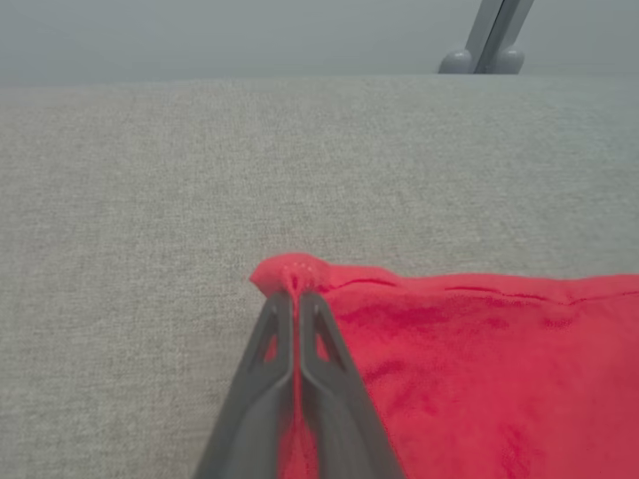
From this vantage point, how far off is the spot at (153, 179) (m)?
0.190 m
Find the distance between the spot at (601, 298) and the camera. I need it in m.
0.154 m
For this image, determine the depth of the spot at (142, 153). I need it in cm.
20.4 cm
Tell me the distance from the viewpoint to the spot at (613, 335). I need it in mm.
145 mm
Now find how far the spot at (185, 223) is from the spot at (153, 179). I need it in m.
0.033 m
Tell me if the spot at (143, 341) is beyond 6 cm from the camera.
yes
